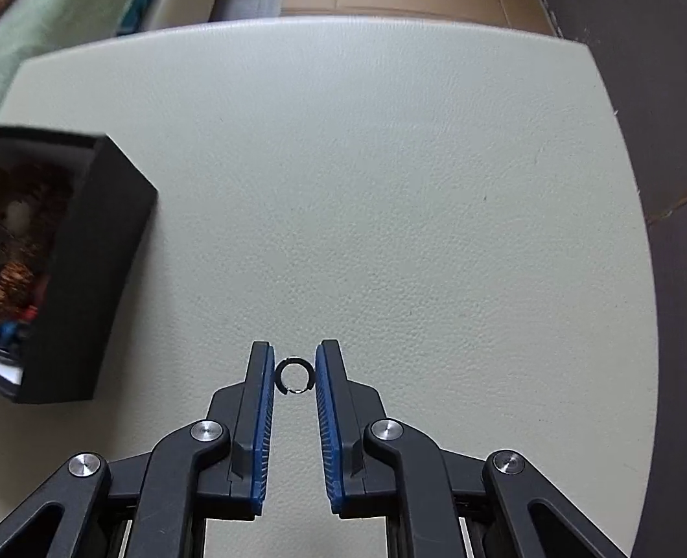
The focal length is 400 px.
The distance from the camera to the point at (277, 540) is 15cm.
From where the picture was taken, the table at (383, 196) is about 19cm away.
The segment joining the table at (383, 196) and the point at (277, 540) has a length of 17cm.
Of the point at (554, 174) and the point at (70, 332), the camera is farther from the point at (554, 174).
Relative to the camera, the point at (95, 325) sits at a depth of 17cm.
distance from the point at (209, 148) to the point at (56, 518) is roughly 19cm
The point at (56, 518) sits 5cm from the camera.
